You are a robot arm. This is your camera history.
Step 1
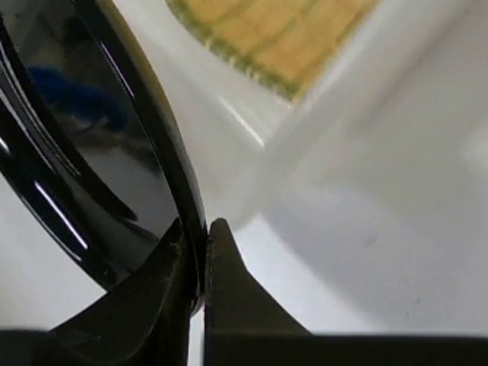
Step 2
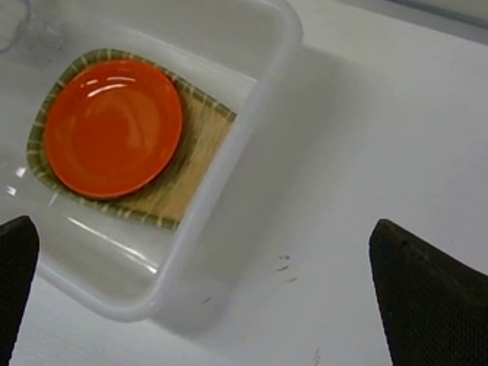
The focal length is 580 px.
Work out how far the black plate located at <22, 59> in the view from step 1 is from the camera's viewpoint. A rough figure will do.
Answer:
19 cm
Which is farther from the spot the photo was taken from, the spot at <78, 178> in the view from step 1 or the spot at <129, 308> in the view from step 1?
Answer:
the spot at <78, 178> in the view from step 1
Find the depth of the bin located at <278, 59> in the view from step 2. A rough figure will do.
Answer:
51 cm
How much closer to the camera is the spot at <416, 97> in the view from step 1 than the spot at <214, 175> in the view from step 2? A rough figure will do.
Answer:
10 cm
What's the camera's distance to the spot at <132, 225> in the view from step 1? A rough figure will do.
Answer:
19 cm
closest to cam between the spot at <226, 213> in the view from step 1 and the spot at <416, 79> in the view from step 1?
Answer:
the spot at <416, 79> in the view from step 1
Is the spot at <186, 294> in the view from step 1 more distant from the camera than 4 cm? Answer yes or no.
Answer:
yes
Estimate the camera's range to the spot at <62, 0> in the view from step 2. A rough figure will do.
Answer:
68 cm
